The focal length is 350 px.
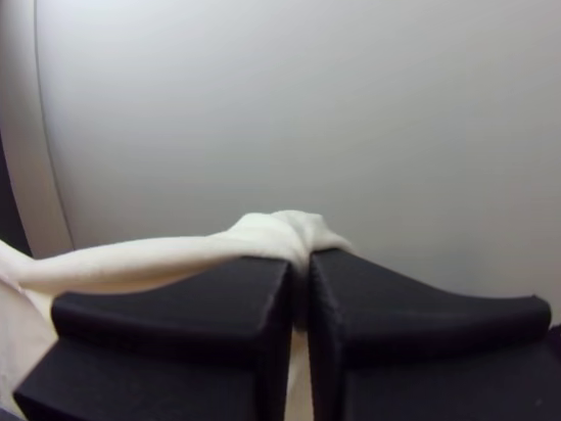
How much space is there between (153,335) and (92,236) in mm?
1334

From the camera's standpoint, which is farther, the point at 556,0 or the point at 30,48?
the point at 30,48

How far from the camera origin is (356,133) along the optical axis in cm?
67.8

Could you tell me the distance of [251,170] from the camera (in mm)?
802

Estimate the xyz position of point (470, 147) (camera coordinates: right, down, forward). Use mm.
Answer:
(366, -112, 599)

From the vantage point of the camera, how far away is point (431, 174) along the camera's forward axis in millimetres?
649

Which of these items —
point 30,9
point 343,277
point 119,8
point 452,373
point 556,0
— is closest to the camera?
point 452,373

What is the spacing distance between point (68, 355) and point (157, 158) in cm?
93.4

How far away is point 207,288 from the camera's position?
0.196 ft

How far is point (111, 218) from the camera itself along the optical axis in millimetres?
1086

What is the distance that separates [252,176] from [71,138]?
0.731m

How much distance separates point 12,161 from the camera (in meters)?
1.342

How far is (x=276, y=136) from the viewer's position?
29.41 inches

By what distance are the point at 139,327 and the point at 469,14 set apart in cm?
69.0

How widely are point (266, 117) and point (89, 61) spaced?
63.5 cm

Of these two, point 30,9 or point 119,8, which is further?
point 30,9

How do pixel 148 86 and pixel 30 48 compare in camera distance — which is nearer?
pixel 148 86

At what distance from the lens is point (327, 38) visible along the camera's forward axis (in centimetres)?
62.4

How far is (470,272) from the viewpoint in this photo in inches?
27.25

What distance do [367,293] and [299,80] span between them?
2.239 ft

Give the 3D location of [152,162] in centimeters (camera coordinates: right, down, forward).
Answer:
(-35.4, -12.2, 92.1)

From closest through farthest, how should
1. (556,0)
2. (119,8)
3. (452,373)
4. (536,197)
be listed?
(452,373) < (556,0) < (536,197) < (119,8)

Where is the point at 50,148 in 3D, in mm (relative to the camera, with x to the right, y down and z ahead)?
(-894, -200, 1133)
